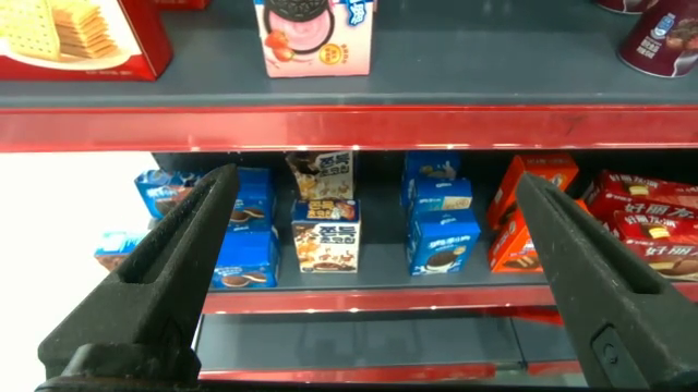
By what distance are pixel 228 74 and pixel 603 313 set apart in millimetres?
333

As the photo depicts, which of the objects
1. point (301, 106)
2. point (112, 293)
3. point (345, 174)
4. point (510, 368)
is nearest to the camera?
point (112, 293)

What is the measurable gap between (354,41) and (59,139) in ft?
0.90

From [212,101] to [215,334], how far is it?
0.83 m

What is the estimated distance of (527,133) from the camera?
1.038 ft

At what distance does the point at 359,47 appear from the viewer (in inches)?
12.16

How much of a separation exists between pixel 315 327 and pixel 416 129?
812 mm

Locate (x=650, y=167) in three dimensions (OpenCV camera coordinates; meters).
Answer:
(0.680, -0.076, 0.792)

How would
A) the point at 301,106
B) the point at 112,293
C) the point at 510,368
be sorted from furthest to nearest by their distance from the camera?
the point at 510,368 → the point at 301,106 → the point at 112,293

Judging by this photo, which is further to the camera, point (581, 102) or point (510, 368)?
point (510, 368)

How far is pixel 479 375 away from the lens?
98.4cm

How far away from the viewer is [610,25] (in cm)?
41.3

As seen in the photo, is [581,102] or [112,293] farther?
[581,102]

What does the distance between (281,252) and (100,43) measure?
0.45m

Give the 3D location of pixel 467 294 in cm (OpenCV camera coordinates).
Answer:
(21.9, 17.4, 65.6)

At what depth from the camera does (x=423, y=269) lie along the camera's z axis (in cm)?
65.1

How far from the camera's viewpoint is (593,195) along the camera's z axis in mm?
689

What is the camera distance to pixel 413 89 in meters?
0.32

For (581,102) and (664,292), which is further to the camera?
(581,102)

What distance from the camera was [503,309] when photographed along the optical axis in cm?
102.1

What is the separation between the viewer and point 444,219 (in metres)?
0.59

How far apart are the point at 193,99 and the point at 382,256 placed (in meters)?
0.47

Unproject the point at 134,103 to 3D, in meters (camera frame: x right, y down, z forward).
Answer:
(-0.184, -0.083, 0.303)
